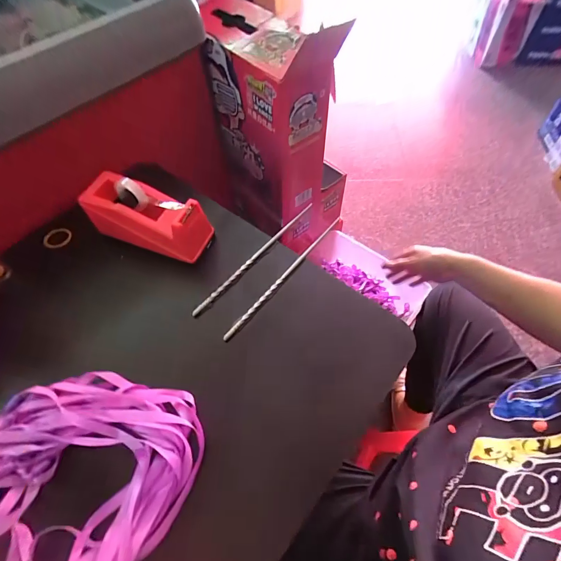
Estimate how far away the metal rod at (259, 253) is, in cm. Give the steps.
Endpoints: (193, 316), (311, 205)
Real span ≈ 20.7 cm
Span in the image = √((311 - 193)² + (316 - 205)²) = 162 px
Focal length ≈ 340 px
Distance from the camera = focal length × real span / span in the image = 340 × 20.7 / 162 = 43.4 cm
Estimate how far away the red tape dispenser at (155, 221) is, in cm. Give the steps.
Endpoints: (80, 195), (211, 239)
Real span ≈ 17.5 cm
Span in the image = √((211 - 80)² + (239 - 195)²) = 138 px
Distance from the camera = focal length × real span / span in the image = 340 × 17.5 / 138 = 43.1 cm
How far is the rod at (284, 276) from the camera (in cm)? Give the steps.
Endpoints: (339, 220), (224, 341)
Real span ≈ 20.3 cm
Span in the image = √((339 - 224)² + (341 - 220)²) = 167 px
Distance from the camera = focal length × real span / span in the image = 340 × 20.3 / 167 = 41.3 cm
